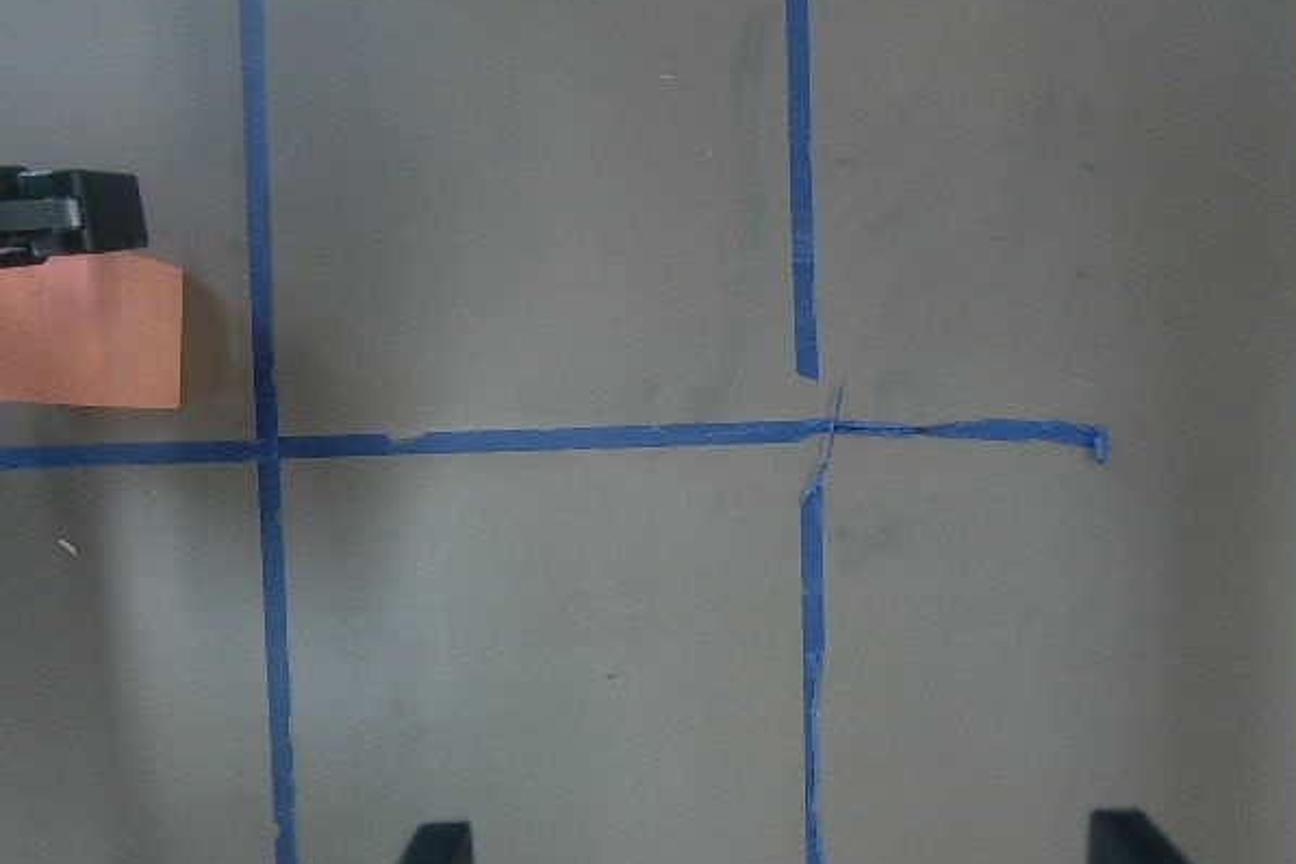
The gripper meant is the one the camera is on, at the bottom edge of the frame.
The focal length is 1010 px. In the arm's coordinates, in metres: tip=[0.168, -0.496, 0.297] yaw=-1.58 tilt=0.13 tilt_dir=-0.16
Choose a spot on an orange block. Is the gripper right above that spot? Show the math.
Orange block: pixel (85, 333)
Going straight down, the gripper lands at: (720, 617)
Error right in the picture ≈ -0.246 m
Error up in the picture ≈ 0.123 m
Picture right, in the arm's axes = (cos(yaw), sin(yaw)) = (cos(-1.58), sin(-1.58)) = (-0.009, -1.000)
Picture up, in the arm's axes = (-sin(yaw), cos(yaw)) = (1.000, -0.009)
Move = error right * picture right + error up * picture up = -0.246 * (-0.009, -1.000) + 0.123 * (1.000, -0.009) = (0.125, 0.245) m
Goal = tip + move = (0.168, -0.496) + (0.125, 0.245) = (0.293, -0.251) m
Length of the move = sqrt(0.125^2 + 0.245^2) = 0.275 m
Lined up (within 0.02 m)? 0.275 >= 0.02, so no
